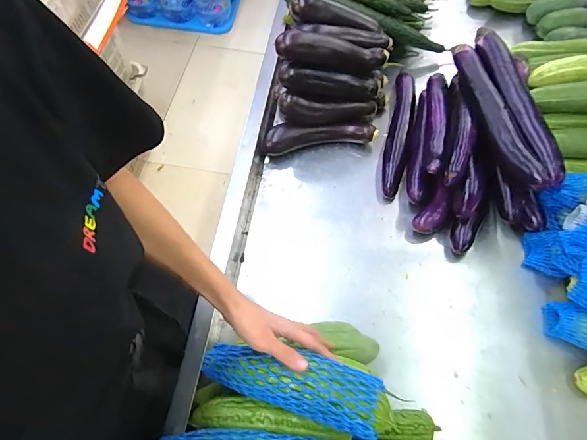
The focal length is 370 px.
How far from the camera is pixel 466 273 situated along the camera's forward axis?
2.223 ft

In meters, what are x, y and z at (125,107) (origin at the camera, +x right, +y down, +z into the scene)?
(-0.161, -0.108, 0.352)

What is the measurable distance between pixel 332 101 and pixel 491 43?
329 mm

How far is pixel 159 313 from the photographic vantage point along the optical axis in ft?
1.587

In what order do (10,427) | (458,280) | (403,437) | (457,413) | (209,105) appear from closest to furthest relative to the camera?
(10,427) < (403,437) < (457,413) < (458,280) < (209,105)

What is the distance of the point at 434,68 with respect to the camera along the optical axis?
3.107 feet

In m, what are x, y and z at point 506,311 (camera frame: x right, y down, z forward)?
(0.370, 0.160, 0.641)

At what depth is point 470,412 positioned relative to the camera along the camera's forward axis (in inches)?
22.40

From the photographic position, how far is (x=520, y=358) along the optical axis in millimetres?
608

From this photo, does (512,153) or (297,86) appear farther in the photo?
(297,86)

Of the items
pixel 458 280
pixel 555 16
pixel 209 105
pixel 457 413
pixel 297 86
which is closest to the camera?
pixel 457 413

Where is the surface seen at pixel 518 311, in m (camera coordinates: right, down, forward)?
(0.394, 0.159, 0.644)

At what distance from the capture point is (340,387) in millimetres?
421

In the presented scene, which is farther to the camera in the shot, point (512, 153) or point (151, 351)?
point (512, 153)

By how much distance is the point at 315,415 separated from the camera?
16.98 inches

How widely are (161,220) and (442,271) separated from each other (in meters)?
0.506

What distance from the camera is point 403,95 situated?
0.825 m

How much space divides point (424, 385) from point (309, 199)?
1.314 ft

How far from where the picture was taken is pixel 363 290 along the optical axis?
0.678 m

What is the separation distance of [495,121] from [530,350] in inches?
15.45

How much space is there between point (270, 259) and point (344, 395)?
0.348 metres

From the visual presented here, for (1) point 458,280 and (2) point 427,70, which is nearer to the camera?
(1) point 458,280

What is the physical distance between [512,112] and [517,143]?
0.247 feet
